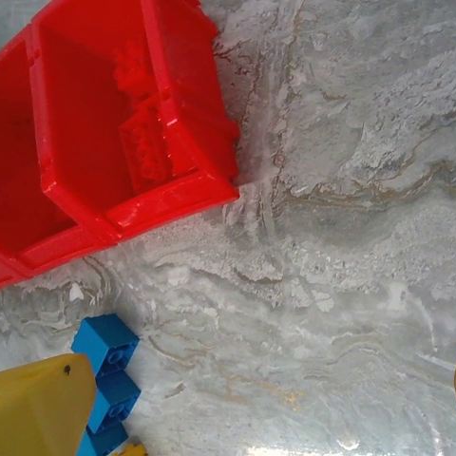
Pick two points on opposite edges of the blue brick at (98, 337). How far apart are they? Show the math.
Physical size ~ 5.4 cm
Opposite edges: (82, 320), (125, 366)
Size in pixels = sqrt((125 - 82)**2 + (366 - 320)**2) = 63 px
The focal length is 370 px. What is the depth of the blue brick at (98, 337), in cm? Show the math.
Depth = focal length * physical size / size in pixels = 370 * 5.4 / 63 = 31.7 cm
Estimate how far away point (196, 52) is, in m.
0.265
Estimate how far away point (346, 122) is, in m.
0.243
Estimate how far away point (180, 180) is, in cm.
24.8
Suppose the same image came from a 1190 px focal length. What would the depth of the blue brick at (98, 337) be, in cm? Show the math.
Depth = focal length * physical size / size in pixels = 1190 * 5.4 / 63 = 102.0 cm
